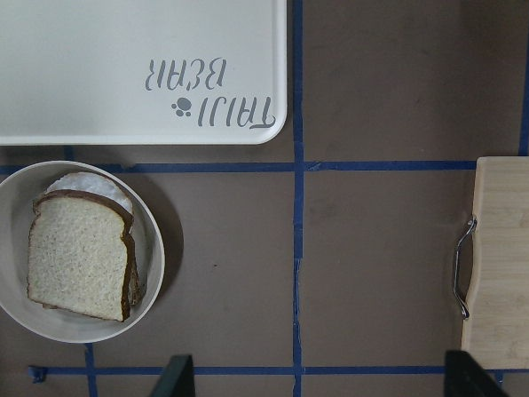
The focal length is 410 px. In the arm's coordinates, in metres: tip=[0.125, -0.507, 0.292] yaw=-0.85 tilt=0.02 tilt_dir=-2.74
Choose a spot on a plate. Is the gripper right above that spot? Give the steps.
Plate: at (20, 188)
Where the gripper would land: (299, 231)
Offset right in the image ≈ -0.291 m
Offset up in the image ≈ 0.055 m
Image right, in the arm's axes = (cos(yaw), sin(yaw)) = (cos(-0.85), sin(-0.85)) = (0.660, -0.751)
Image up, in the arm's axes = (-sin(yaw), cos(yaw)) = (0.751, 0.660)
Move = offset right · image right + offset up · image up = -0.291 · (0.660, -0.751) + 0.055 · (0.751, 0.660) = (-0.151, 0.255) m
Goal = tip + move = (0.125, -0.507) + (-0.151, 0.255) = (-0.026, -0.252) m
Length of the move = √((-0.151)² + 0.255²) = 0.296 m
Lined up (within 0.02 m)? 0.296 ≥ 0.02, so no
